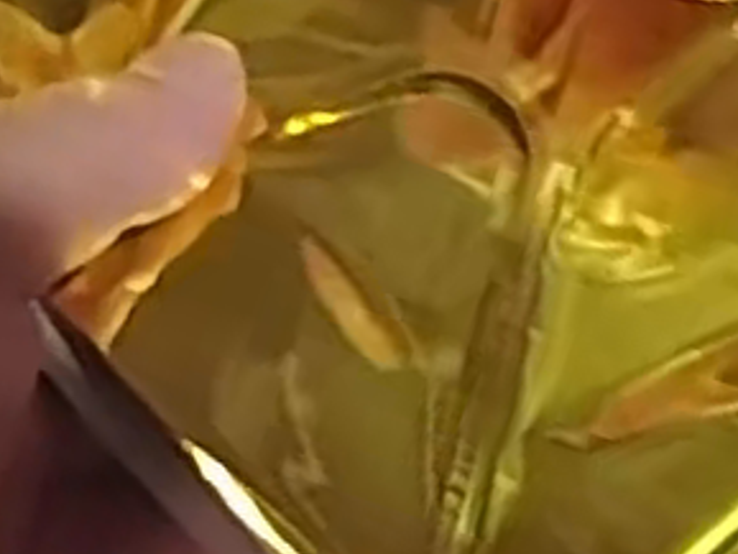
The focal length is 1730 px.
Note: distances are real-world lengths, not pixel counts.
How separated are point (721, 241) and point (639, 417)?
0.097 ft

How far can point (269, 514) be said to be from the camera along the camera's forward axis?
0.22 meters

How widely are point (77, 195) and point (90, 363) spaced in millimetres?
29

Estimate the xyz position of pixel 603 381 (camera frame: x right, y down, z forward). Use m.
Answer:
(0.032, 0.014, 0.232)

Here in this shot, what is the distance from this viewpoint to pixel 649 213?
242 millimetres

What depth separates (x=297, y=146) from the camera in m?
0.24

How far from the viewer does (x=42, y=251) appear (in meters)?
0.20

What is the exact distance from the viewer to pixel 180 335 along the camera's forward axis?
0.23 metres

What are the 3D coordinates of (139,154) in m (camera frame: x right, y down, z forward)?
(-0.028, -0.015, 0.217)

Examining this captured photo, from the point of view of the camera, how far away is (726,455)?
23.6 cm

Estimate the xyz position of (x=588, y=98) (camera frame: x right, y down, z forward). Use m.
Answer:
(0.032, -0.026, 0.248)

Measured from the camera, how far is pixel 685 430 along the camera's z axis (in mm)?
234

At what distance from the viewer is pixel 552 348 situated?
0.763 ft

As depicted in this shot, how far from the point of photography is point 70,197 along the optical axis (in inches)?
8.08
